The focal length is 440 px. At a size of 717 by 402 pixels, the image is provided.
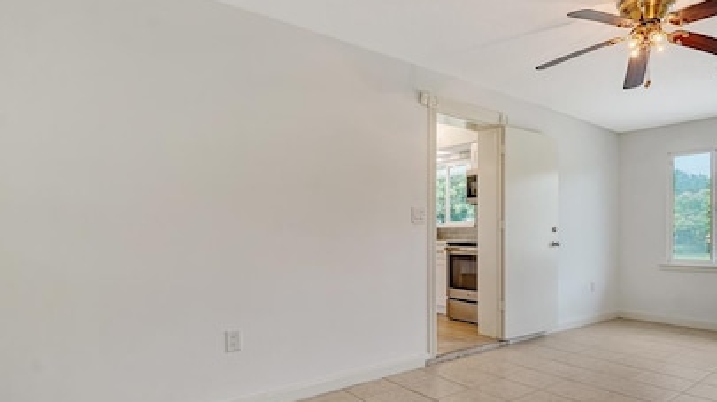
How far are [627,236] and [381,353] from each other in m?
3.84

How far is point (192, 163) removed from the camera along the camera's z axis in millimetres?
2658

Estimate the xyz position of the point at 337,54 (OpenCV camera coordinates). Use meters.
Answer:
(-0.11, -0.99, 3.15)

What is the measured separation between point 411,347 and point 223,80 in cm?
224

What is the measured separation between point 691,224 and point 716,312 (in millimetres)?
1040

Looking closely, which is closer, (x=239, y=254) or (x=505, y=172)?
(x=239, y=254)

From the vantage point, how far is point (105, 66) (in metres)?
2.50

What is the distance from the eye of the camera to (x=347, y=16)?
2.82 meters

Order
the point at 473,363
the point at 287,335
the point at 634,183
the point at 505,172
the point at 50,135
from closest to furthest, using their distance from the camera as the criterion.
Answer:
the point at 50,135, the point at 287,335, the point at 473,363, the point at 505,172, the point at 634,183

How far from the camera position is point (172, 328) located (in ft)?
8.32

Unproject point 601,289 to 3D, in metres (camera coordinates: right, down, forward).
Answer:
(3.01, 1.09, 4.93)

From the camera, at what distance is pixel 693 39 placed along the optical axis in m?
2.10

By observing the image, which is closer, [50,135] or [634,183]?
[50,135]

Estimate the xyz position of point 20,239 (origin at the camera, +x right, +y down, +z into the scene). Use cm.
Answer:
(-147, 19, 228)

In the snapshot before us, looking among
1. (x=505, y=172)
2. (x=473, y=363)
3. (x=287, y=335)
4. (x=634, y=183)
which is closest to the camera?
(x=287, y=335)

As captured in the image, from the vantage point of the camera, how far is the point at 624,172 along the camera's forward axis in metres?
5.20

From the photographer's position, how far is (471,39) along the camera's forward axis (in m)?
2.97

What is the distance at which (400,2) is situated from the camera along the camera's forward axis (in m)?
2.58

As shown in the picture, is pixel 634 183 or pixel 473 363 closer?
pixel 473 363

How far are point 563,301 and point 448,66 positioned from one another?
2.88m

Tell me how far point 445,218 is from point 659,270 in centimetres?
294

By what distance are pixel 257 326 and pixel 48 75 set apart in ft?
5.27

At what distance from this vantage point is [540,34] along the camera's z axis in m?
2.80
